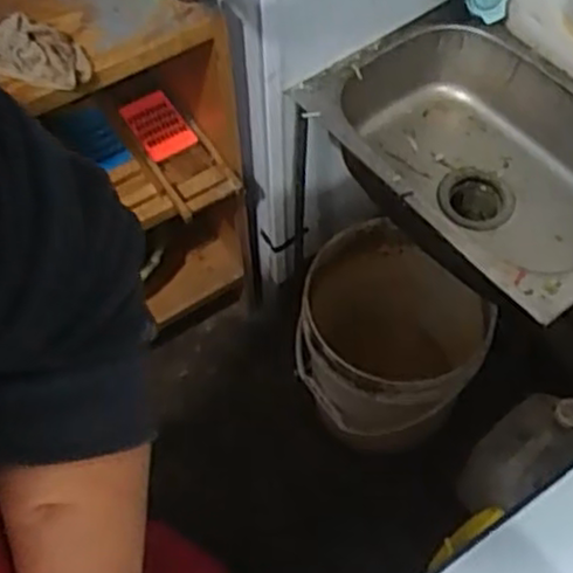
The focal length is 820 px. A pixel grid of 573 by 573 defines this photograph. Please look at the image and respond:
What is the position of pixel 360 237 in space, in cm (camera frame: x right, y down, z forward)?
(12.5, -8.2, 137.1)

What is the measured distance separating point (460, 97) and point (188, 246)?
0.569m

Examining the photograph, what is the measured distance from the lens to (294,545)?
1509 millimetres

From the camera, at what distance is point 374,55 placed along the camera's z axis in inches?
44.13

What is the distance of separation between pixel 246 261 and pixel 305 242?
13.3 centimetres

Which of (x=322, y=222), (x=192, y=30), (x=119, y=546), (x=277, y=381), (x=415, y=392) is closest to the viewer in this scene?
(x=119, y=546)

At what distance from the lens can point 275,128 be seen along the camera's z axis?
1132 mm

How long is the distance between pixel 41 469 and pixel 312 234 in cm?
105.7

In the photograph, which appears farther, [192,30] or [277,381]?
[277,381]

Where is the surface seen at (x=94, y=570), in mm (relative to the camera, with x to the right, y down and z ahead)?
(-93, 137, 408)

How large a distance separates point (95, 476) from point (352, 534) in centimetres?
115.5

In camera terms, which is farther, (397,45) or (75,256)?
(397,45)

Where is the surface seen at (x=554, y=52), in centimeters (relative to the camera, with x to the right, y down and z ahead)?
(37.9, -33.1, 112.3)

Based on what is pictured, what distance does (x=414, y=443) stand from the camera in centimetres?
148.0

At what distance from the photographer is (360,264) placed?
1407mm

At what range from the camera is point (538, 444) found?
1.231 m

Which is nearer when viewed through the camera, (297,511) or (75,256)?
(75,256)

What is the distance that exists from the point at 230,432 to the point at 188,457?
0.092 m

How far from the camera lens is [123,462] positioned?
0.417m

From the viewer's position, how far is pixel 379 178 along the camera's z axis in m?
1.001

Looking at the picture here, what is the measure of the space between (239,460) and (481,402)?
0.468 m

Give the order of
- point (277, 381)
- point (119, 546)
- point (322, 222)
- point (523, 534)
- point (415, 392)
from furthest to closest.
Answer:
point (277, 381), point (322, 222), point (415, 392), point (523, 534), point (119, 546)

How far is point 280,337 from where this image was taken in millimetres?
1551
